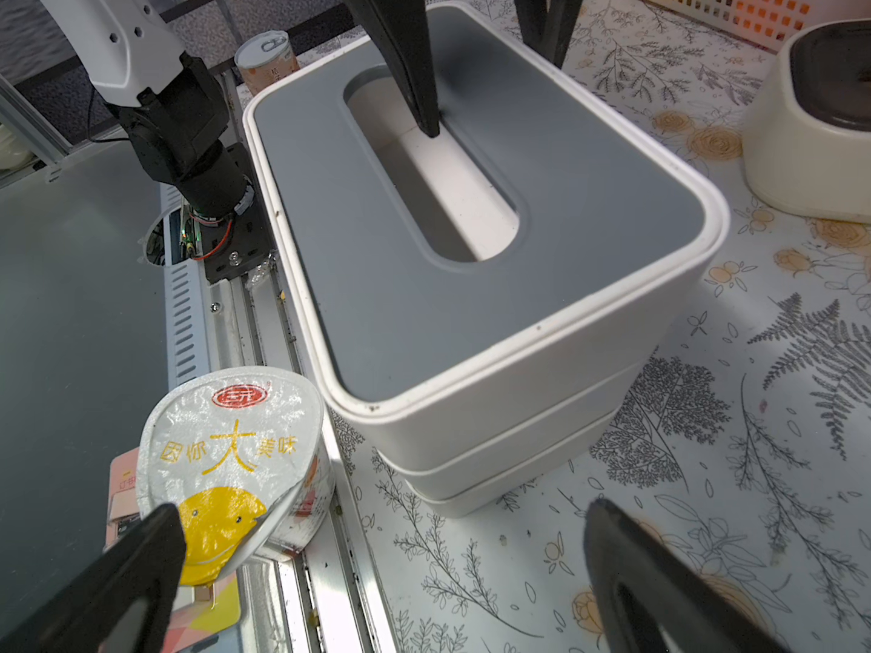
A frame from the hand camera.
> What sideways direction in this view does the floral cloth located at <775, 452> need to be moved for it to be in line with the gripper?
left
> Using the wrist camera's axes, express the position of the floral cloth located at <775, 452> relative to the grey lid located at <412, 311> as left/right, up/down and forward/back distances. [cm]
right by 21 cm, down by 8 cm, forward by 11 cm
